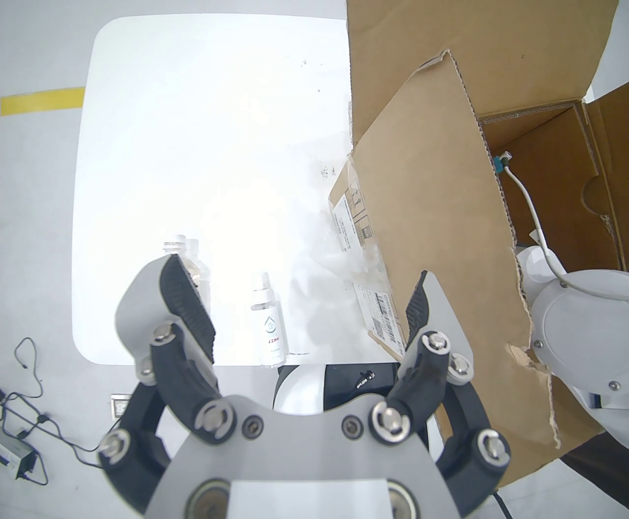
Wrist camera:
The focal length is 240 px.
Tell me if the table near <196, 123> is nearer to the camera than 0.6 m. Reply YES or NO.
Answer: YES
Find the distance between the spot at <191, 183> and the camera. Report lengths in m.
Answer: 0.370 m
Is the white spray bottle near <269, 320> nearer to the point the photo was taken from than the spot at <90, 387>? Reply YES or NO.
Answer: YES
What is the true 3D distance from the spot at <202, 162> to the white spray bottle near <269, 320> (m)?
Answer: 0.272 m
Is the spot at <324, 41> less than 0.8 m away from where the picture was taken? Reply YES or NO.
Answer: YES
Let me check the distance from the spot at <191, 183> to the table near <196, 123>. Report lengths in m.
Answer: 0.101 m
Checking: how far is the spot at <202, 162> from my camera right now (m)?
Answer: 0.372 m
